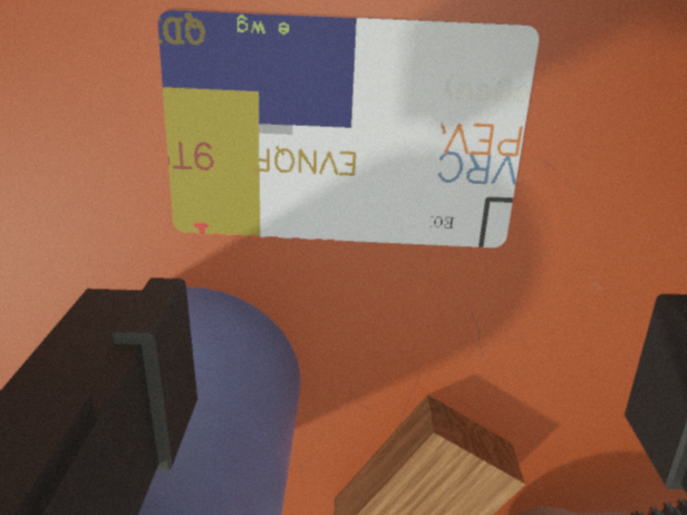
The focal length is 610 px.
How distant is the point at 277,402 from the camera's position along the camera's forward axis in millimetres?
148

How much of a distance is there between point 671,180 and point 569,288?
36 millimetres

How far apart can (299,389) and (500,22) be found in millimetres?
110

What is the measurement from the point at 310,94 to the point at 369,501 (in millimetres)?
114

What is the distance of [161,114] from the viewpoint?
0.482ft

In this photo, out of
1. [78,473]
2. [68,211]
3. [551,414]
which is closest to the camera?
[78,473]

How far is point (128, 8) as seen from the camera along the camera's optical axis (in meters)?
0.137

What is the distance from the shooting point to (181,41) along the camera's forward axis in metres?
0.139

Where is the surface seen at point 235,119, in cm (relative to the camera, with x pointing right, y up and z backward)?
(-2.6, 3.3, -14.6)

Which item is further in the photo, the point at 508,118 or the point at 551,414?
the point at 551,414

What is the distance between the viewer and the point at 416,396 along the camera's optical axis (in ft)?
0.588

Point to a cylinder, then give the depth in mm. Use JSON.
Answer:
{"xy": [232, 419], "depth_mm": 128}

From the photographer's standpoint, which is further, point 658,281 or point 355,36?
point 658,281

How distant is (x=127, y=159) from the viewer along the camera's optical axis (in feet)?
0.498

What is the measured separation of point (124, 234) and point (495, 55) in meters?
0.103

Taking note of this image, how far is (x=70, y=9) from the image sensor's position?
0.451ft

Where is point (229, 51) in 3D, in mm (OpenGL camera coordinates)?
(-26, 47, -140)

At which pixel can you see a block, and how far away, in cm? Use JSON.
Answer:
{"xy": [433, 472], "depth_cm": 17.0}

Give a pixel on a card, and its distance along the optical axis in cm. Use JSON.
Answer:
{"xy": [344, 126], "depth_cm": 14.6}

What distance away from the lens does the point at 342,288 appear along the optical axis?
16.5 centimetres
